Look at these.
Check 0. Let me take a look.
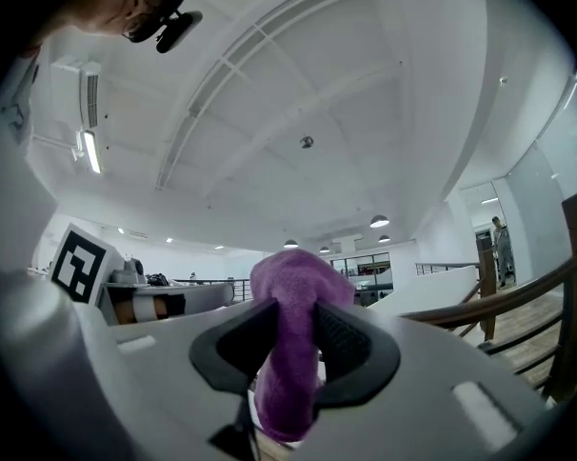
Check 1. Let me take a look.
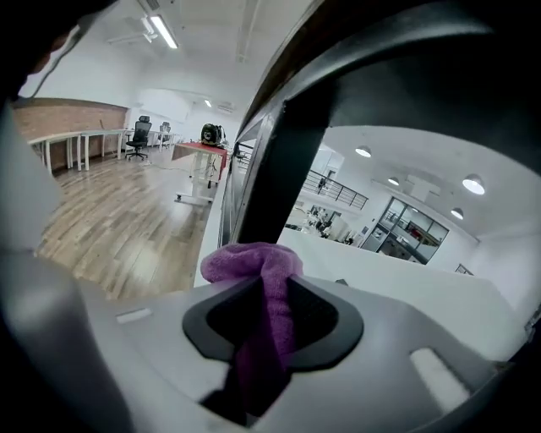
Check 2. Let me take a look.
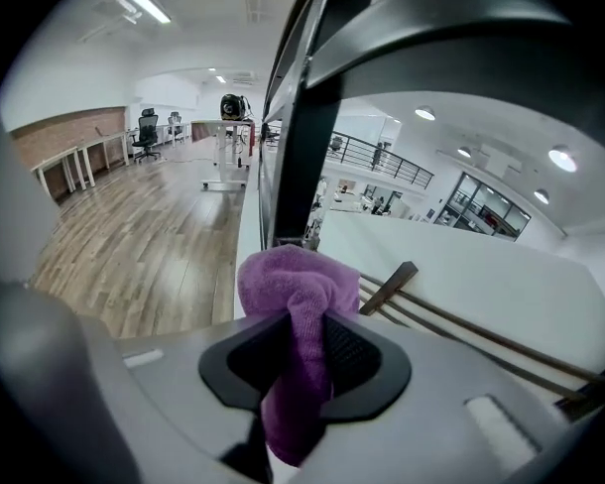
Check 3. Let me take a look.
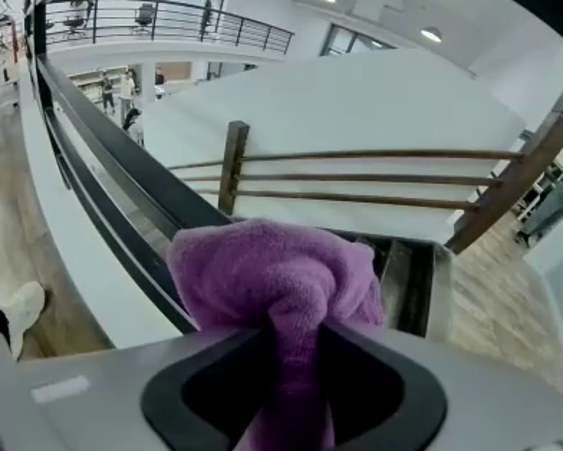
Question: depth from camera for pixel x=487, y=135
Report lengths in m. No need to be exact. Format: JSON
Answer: {"estimate_m": 0.9}

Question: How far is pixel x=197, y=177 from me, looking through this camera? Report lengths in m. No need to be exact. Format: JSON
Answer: {"estimate_m": 2.6}

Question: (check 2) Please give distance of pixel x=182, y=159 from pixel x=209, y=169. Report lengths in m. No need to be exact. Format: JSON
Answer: {"estimate_m": 1.3}

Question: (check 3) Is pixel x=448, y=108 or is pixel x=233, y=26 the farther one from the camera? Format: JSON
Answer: {"estimate": "pixel x=233, y=26"}

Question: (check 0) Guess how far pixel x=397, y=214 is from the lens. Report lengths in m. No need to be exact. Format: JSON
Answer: {"estimate_m": 5.2}

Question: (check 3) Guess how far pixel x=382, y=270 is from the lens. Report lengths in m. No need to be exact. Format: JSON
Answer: {"estimate_m": 1.2}

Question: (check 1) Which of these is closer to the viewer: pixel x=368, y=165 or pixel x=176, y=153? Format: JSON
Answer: {"estimate": "pixel x=176, y=153"}

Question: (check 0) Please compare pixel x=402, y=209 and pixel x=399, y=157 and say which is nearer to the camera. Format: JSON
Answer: {"estimate": "pixel x=399, y=157"}

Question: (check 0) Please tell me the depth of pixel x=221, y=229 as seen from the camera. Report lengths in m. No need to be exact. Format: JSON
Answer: {"estimate_m": 4.6}

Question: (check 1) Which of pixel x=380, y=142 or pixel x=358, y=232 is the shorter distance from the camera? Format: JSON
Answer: {"estimate": "pixel x=380, y=142"}

